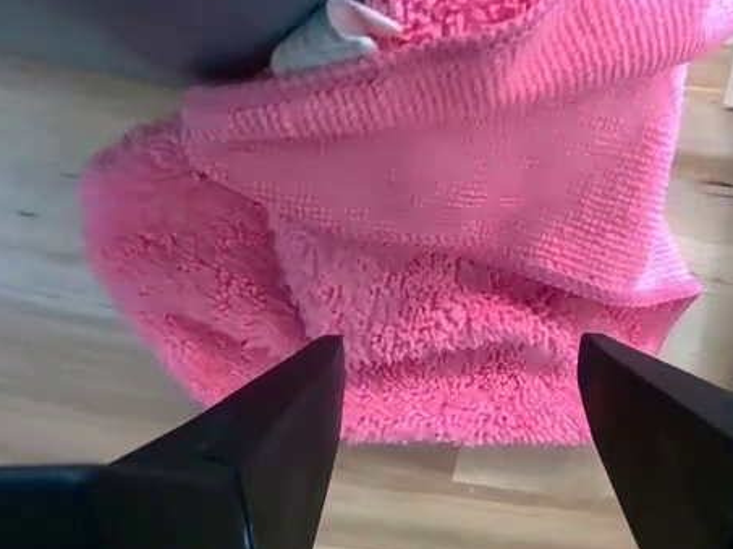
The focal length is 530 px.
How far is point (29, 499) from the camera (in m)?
0.035
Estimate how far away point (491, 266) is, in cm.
14.3
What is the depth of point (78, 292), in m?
0.151
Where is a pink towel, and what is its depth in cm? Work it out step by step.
Location: (426, 217)
Edge pixels: (83, 210), (662, 210)
Apparent size = 662 − 83 = 579 px
Physical size ≈ 14.8 cm
Depth = focal length × physical size / apparent size = 530 × 14.8 / 579 = 13.5 cm
